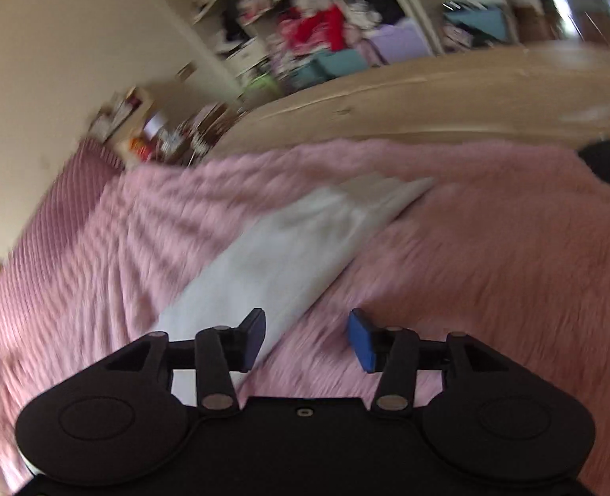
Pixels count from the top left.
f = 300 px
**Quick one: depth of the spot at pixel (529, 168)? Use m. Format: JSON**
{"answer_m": 0.175}

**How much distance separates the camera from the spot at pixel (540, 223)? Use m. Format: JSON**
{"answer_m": 0.135}

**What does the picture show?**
A black two-fingered gripper faces a light cloth lying on fluffy pink fabric, with cluttered shelves in the background.

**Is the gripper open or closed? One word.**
Open

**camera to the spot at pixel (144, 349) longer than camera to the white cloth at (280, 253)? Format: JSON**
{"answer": false}

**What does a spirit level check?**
Whether a surface is level

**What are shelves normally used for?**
Shelves are normally used for storing and organising things.

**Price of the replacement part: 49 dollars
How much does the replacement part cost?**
The replacement part costs 49 dollars.

